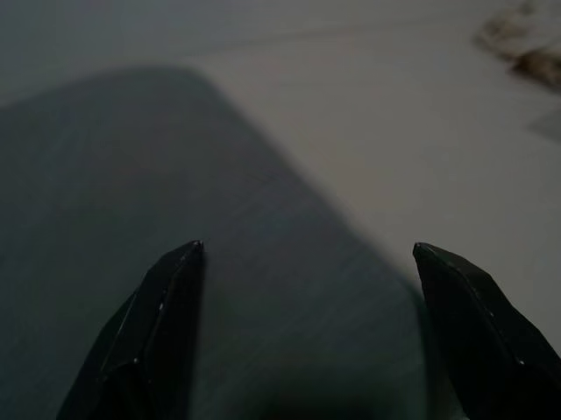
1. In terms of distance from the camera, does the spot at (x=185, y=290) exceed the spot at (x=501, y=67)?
No
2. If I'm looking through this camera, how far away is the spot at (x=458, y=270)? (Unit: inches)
Roughly 3.4 in
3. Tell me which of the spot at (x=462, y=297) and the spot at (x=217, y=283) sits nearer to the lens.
The spot at (x=462, y=297)
